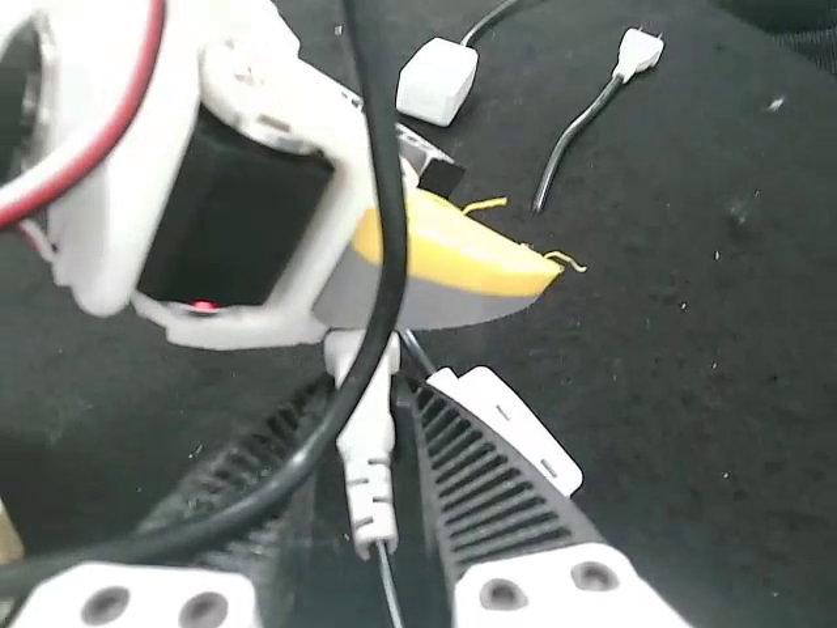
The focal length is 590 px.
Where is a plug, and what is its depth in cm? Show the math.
Location: (437, 79)
Endpoints: (403, 69), (468, 91)
Size in the image = sqrt((468 - 403)^2 + (91 - 69)^2) = 69 px
Real size: about 3.5 cm
Depth = focal length * real size / size in the image = 590 * 3.5 / 69 = 29.9 cm
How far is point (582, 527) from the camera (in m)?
0.084
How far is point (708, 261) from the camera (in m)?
0.263
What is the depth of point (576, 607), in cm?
7.2
